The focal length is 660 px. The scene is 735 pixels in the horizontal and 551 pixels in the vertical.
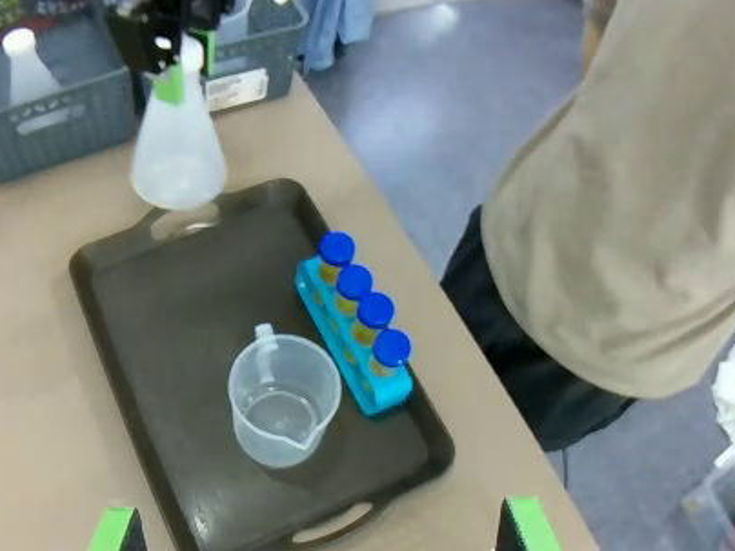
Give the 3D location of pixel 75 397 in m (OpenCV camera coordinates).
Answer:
(-0.299, 0.123, 0.626)

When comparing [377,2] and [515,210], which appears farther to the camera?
[377,2]

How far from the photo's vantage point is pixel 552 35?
8.637 ft

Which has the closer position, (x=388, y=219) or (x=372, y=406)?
(x=372, y=406)

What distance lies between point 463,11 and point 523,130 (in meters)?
0.678

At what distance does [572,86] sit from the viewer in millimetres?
2469

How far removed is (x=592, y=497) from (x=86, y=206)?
4.592 feet

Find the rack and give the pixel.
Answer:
[355, 337]

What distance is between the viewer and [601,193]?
2.002 feet

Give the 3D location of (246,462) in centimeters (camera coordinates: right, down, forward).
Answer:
(-11.7, 18.2, 61.8)

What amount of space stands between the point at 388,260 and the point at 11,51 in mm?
519

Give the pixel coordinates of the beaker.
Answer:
(281,399)

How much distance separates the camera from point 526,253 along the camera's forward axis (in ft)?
2.399

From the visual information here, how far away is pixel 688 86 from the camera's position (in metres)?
0.486

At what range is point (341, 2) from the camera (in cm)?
188.5

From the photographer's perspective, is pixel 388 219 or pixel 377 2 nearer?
pixel 388 219

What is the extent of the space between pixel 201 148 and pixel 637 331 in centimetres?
46.7

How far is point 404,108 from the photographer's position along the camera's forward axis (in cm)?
221.2

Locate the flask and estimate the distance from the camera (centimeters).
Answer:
(177,148), 50.4 centimeters

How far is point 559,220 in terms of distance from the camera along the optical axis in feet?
2.211
